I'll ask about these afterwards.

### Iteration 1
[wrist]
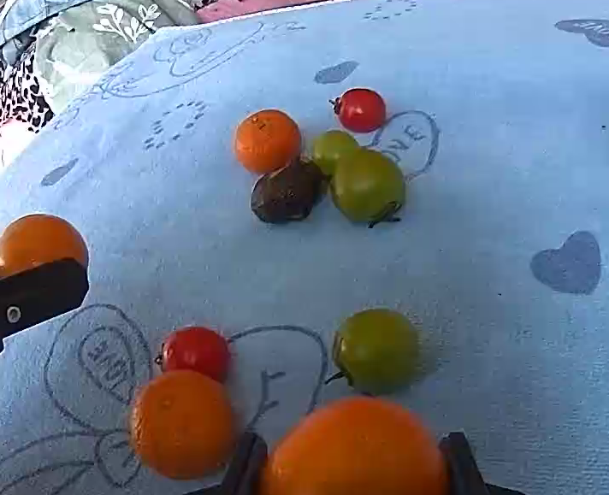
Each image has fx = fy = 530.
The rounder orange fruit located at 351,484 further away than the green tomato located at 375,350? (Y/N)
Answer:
N

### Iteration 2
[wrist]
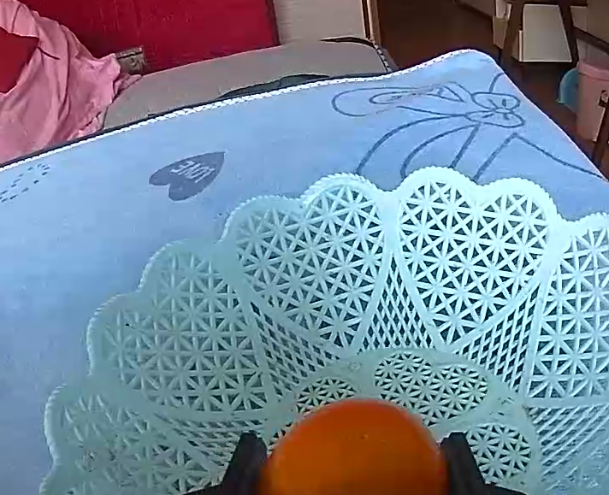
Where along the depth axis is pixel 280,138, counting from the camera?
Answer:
approximately 418 mm
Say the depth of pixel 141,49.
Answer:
approximately 2920 mm
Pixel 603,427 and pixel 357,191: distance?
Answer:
approximately 143 mm
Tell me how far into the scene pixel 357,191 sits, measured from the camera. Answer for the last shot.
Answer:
approximately 235 mm
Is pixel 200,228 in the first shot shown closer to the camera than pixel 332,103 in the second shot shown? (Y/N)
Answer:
Y

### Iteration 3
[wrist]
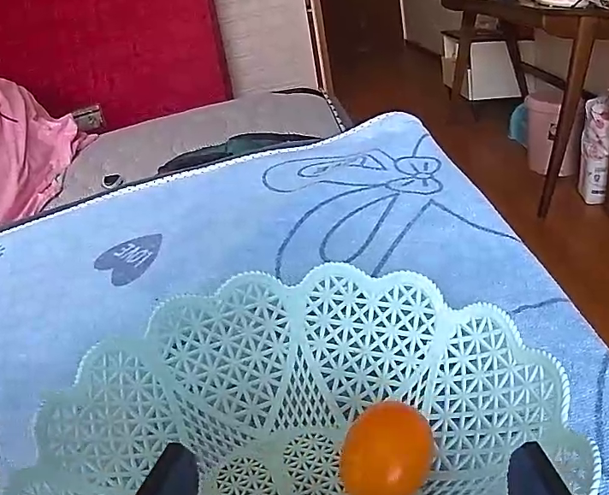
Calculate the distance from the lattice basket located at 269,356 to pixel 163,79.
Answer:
approximately 3020 mm
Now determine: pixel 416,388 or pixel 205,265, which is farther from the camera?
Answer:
pixel 205,265
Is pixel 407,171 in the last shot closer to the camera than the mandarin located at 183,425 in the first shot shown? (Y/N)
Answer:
N
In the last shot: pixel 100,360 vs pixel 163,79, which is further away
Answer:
pixel 163,79
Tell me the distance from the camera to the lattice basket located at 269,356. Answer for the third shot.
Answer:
approximately 259 mm
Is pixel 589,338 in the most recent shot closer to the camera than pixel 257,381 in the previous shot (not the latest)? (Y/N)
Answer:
N
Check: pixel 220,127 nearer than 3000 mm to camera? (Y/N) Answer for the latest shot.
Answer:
Y
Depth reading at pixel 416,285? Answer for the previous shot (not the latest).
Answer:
approximately 229 mm
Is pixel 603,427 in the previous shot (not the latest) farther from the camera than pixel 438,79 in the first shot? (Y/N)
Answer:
N
